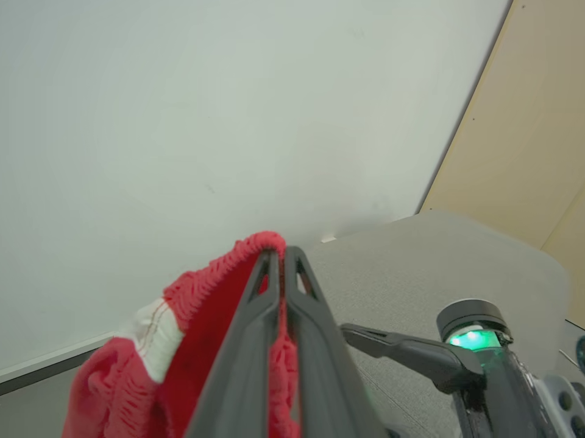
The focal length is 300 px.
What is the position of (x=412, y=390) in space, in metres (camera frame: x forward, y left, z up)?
(0.451, -0.184, -0.264)

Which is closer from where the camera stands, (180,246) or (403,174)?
(180,246)

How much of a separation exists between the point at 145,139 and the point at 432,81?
3.709 feet

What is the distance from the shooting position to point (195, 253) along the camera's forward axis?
0.764 metres

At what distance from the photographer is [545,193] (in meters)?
1.184

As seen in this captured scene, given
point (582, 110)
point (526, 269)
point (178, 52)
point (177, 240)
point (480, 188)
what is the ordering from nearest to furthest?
point (178, 52), point (177, 240), point (526, 269), point (582, 110), point (480, 188)

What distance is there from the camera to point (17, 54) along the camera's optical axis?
1.283ft

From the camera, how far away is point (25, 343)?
0.545m

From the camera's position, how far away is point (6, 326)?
0.509m

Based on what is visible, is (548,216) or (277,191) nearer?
(277,191)

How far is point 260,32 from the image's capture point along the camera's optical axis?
0.639m

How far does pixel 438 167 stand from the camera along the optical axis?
1.647m

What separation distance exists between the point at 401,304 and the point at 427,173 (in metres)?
1.190

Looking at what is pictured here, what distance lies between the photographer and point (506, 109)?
126.4 centimetres

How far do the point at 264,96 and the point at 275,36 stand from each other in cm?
12.7

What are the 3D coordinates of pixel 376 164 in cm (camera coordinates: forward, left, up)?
(120.3, -33.2, 21.5)

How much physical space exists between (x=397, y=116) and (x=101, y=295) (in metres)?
1.123

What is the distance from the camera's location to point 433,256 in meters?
0.822

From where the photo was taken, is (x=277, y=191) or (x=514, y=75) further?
(x=514, y=75)

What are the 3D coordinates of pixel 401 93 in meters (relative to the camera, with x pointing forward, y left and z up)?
(1.107, -0.393, 0.452)

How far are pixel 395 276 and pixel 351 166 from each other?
1.666 feet

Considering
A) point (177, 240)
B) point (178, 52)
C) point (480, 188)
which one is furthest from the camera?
point (480, 188)

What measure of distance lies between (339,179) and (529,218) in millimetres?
822
